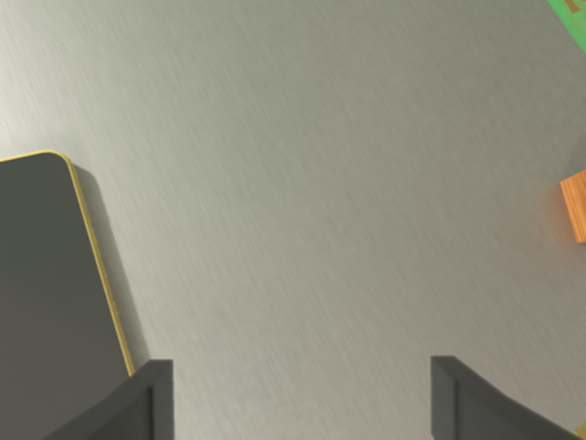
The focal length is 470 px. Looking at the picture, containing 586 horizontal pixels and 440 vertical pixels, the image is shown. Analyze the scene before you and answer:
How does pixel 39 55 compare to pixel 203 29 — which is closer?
pixel 39 55

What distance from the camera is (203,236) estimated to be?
0.729ft

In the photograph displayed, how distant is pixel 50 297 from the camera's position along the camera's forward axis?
0.191m

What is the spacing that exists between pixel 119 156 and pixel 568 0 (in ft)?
5.880

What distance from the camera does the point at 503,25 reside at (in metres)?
0.317

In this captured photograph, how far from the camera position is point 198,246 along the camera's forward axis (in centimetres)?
22.0

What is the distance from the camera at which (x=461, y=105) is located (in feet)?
0.940

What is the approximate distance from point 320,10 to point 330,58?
0.034m

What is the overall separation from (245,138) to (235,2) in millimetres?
85

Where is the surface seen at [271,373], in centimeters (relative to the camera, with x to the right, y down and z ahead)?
(-1.0, 6.8, 21.1)

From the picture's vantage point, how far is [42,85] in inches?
8.89

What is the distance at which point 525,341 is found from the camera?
24.7 cm

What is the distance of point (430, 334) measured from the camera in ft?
0.771

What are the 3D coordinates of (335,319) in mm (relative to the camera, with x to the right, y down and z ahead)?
(20, 47, 226)

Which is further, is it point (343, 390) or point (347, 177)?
point (347, 177)

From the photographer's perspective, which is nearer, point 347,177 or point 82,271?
point 82,271

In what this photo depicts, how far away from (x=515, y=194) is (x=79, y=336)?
0.240 metres
